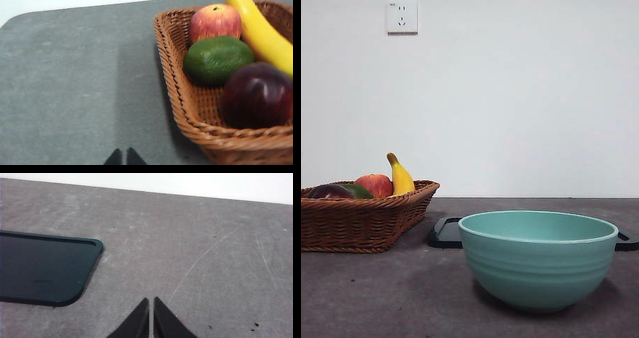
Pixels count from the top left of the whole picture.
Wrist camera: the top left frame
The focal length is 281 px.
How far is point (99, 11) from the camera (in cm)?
67.2
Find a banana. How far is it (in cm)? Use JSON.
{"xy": [266, 33], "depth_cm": 35.7}
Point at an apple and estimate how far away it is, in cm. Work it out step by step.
Pixel: (214, 22)
Edges: (190, 24), (240, 20)
Size in pixels = √((240 − 190)² + (24 − 20)²) = 50 px
Real size ≈ 6.4 cm
Distance from the camera = focal length × real size ÷ size in pixels = 281 × 6.4 ÷ 50 = 36.0 cm
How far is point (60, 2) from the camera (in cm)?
69.9
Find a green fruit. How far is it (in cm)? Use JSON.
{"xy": [217, 59], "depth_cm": 31.4}
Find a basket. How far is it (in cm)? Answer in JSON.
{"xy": [244, 147], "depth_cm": 19.8}
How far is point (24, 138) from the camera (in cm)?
31.2
